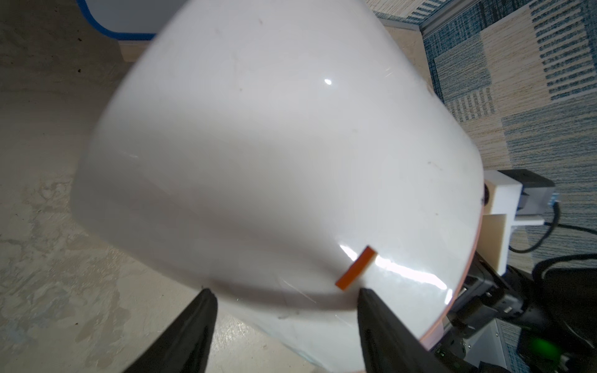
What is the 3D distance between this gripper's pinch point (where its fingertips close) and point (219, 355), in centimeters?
26.2

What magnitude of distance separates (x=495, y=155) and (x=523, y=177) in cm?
48.1

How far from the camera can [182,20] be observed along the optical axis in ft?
0.208

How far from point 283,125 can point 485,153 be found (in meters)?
0.723

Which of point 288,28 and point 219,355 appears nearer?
point 288,28

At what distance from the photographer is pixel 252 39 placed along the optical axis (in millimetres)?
67

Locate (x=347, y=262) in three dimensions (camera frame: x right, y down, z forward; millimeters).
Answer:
(23, 31, 86)

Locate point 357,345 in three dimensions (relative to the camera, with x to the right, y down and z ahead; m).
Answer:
(0.033, 0.076, 0.103)

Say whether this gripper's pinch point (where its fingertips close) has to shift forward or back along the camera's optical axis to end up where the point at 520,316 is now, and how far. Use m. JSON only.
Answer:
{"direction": "forward", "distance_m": 0.099}

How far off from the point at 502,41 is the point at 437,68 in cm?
13.8

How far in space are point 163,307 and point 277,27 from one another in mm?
304

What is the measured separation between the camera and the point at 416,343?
0.211ft

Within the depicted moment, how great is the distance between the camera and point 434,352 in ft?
1.584

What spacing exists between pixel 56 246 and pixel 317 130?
0.988 ft

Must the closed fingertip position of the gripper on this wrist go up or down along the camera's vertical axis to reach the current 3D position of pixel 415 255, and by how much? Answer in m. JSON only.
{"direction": "up", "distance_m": 0.019}

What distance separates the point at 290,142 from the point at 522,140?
0.703m

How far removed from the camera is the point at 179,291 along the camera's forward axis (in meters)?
0.261

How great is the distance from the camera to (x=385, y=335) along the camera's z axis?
0.231 feet

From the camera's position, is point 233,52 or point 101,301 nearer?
point 233,52

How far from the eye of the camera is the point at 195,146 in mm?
67

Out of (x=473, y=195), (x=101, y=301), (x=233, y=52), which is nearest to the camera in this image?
(x=233, y=52)

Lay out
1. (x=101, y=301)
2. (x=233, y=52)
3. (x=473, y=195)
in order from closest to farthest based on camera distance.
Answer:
(x=233, y=52), (x=473, y=195), (x=101, y=301)

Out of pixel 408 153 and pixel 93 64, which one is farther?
pixel 93 64

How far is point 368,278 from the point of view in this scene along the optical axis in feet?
0.293

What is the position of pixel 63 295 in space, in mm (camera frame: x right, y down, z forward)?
(-236, 110, 215)

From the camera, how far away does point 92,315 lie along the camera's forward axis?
0.734 ft

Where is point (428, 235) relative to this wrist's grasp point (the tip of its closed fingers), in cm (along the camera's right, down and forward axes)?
(6.3, -2.7, 0.1)
